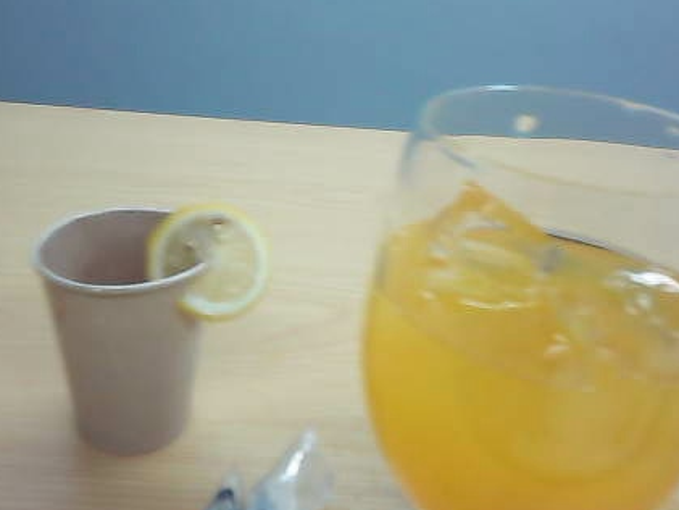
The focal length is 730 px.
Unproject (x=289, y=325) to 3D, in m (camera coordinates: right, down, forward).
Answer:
(-0.030, 0.042, 0.436)

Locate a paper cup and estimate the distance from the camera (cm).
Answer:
[129, 321], 28.8 cm

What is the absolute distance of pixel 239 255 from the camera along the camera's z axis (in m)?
0.307

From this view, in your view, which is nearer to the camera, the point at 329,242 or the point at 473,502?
the point at 473,502

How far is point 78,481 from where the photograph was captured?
1.030 feet

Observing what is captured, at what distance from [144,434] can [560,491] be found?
0.735ft

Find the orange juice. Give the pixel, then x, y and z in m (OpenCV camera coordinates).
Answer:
(542, 401), at (0.038, 0.027, 0.139)

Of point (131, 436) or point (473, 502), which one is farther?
point (131, 436)

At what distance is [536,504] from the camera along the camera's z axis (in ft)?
0.480

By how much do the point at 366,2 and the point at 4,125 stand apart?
372 mm

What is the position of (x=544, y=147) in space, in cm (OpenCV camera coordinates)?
(21.4, -11.3, 77.3)

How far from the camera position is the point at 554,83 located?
2.487 feet

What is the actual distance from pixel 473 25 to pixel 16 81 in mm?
468

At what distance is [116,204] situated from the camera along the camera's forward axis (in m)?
0.561

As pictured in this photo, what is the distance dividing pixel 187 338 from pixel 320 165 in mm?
386

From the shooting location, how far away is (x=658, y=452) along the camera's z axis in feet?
0.514

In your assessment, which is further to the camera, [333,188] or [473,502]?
[333,188]

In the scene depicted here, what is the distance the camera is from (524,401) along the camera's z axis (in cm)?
13.9

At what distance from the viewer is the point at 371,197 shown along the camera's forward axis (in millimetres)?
620
